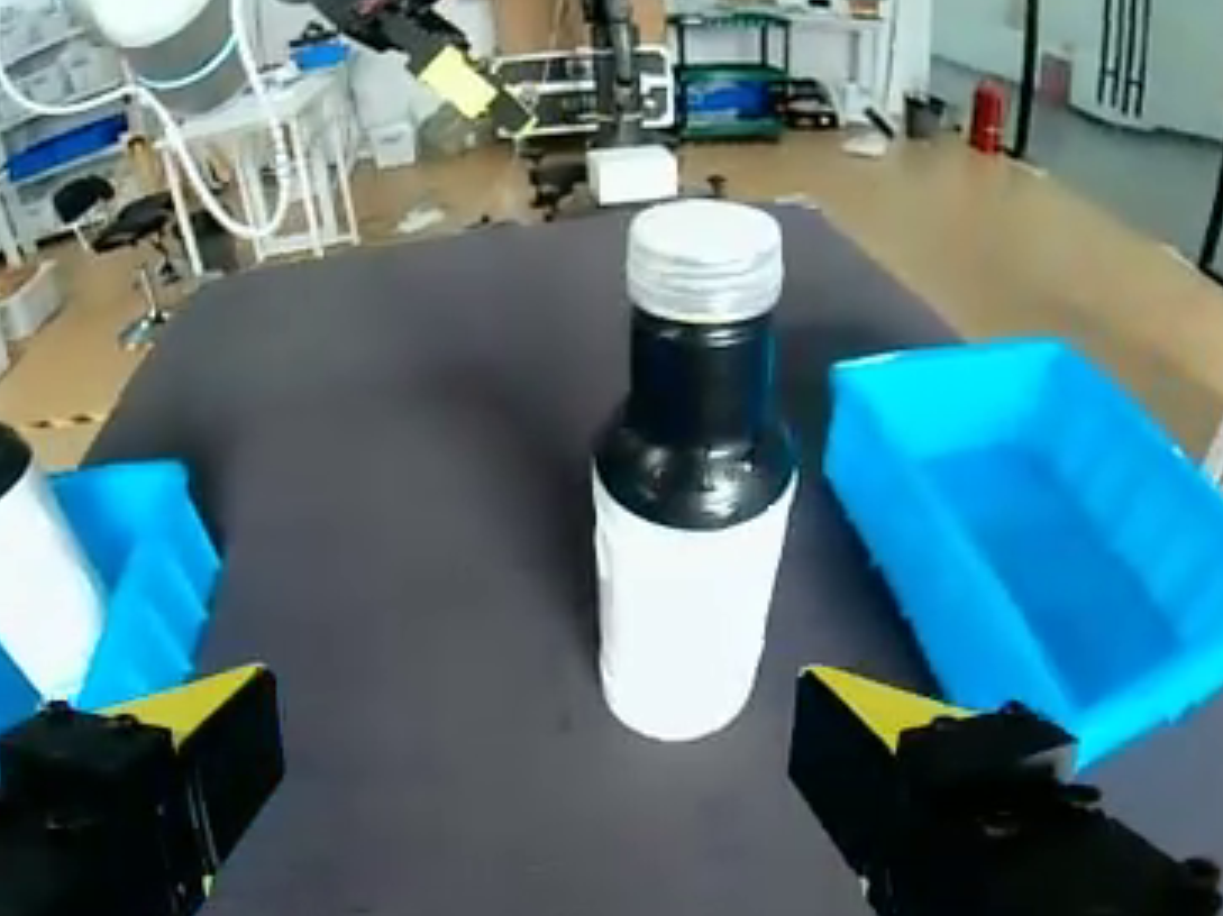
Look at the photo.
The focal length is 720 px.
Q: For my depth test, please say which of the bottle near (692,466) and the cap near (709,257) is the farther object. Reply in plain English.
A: For the bottle near (692,466) versus the cap near (709,257), the deeper object is the bottle.
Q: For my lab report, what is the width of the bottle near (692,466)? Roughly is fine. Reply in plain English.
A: To fit around the bottle near (692,466), the fingers should spread 2 in.
